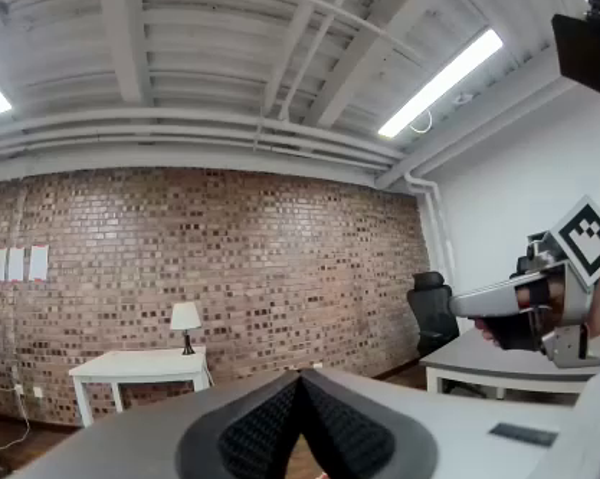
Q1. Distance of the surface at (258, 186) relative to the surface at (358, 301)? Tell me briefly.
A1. Looks like 5.1ft.

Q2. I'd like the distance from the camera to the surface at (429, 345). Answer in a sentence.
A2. It's 5.2ft away.

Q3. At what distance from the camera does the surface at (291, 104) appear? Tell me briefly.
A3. 6.6ft from the camera.

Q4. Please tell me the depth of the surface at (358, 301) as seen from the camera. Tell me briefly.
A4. Estimated at 7.1ft.

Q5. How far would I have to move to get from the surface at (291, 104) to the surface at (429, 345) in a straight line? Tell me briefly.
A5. Straight line: 8.4ft.

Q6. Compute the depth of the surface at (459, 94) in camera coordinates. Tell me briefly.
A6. Maybe 4.5ft.

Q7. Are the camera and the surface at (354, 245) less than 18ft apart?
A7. Yes

